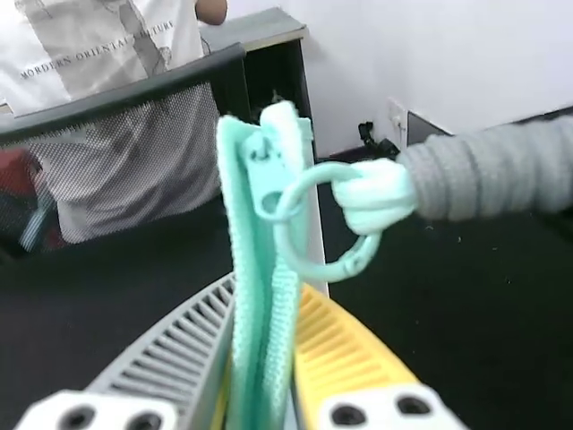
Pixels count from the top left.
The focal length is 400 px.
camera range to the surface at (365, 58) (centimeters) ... 148.8
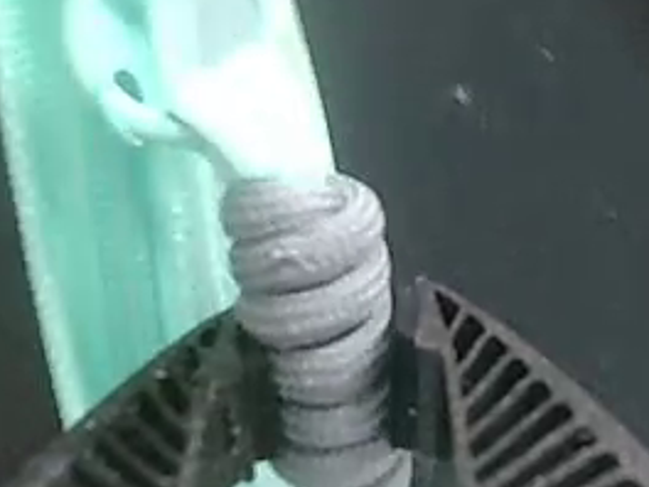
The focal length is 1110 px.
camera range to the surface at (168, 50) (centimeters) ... 13.7
